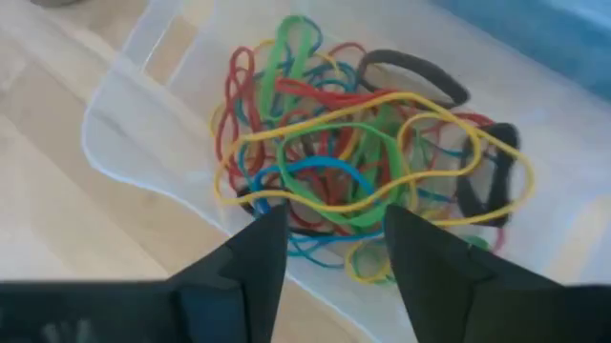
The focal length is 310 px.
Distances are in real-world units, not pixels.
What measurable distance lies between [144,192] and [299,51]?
139 millimetres

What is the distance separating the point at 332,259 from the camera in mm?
182

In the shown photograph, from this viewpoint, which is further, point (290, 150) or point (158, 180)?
point (158, 180)

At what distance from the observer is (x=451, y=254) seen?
7.2 cm

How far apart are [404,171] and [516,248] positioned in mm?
75

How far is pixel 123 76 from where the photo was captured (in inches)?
8.72

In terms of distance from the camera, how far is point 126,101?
21.9cm

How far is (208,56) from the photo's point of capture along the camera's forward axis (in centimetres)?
21.1

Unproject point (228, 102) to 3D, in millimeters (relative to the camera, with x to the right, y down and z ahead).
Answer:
(-49, -44, 202)

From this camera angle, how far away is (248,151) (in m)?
0.18

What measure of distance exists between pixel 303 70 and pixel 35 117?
20.8 centimetres

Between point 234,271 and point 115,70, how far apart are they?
222 millimetres

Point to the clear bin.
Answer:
(125, 143)

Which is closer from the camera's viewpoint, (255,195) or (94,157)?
(255,195)

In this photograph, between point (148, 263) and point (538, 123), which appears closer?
point (538, 123)

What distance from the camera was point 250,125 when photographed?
19.0cm

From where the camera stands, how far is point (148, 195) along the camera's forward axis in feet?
0.69

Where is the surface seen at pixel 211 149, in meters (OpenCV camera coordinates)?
(-0.061, -0.014, 0.203)
